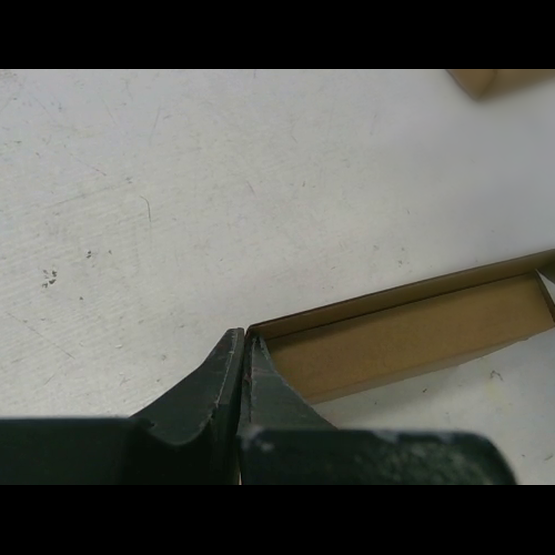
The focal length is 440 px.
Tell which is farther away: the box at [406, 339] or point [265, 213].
That's point [265, 213].
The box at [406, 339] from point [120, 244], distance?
It's about 17.8 centimeters.
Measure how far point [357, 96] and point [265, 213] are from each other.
About 13.0 centimeters.
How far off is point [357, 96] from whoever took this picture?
Its depth is about 33.7 centimeters.
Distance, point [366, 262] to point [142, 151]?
Roughly 16.6 centimeters.
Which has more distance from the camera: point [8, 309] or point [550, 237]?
My answer is point [550, 237].
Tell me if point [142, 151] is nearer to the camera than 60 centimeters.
Yes.
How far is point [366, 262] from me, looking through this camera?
Maybe 27.7 centimeters.
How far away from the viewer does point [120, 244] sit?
Approximately 26.2 centimeters.
